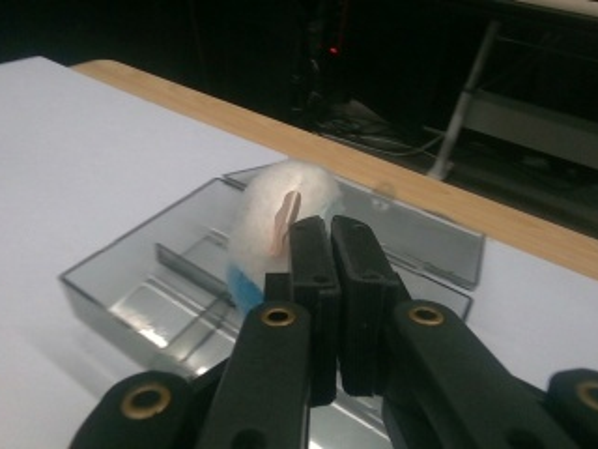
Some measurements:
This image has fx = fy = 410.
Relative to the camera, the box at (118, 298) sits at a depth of 0.24 meters.
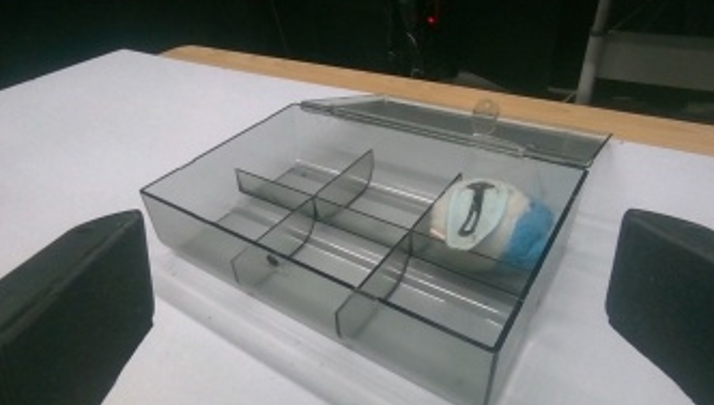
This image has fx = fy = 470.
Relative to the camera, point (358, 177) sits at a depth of 0.28 meters.
